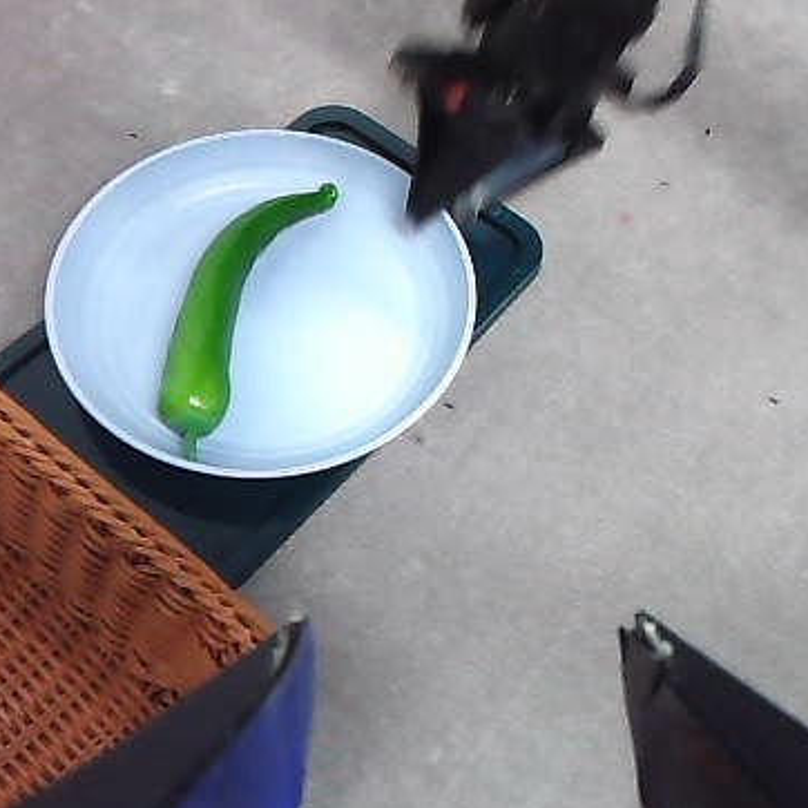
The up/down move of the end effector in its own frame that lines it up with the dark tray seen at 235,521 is 12.0 cm down.
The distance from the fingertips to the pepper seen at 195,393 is 35.2 cm.
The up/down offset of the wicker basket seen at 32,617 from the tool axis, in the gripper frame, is 14.1 cm down.
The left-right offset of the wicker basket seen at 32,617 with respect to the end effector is 18.1 cm to the left.
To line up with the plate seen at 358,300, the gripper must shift left.
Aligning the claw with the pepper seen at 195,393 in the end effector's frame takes 12.5 cm to the left and 6.6 cm down.
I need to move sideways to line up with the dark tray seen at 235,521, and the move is 10.6 cm to the left.
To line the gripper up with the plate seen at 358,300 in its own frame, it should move 5.9 cm to the left and 4.1 cm down.
